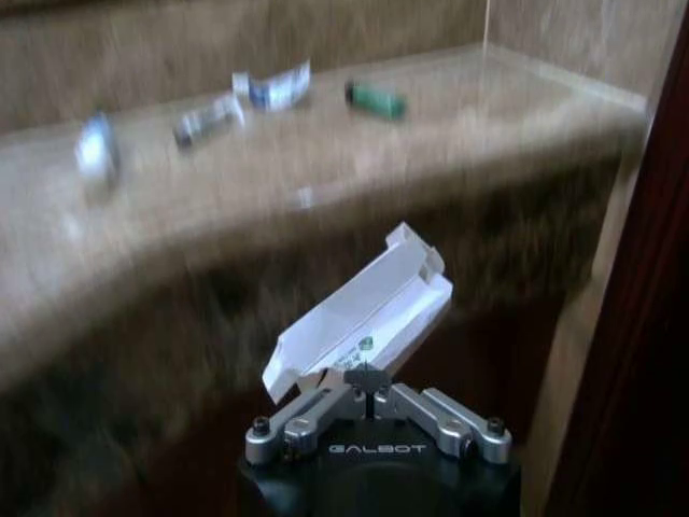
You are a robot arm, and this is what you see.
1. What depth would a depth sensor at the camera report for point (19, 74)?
57 centimeters
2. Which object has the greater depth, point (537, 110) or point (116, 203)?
point (537, 110)
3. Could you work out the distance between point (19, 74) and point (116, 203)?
37 centimeters
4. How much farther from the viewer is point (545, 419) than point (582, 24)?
22 centimeters
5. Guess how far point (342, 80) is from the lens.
65 centimeters
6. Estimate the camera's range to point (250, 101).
61 centimeters
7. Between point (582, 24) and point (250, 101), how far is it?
53 centimeters
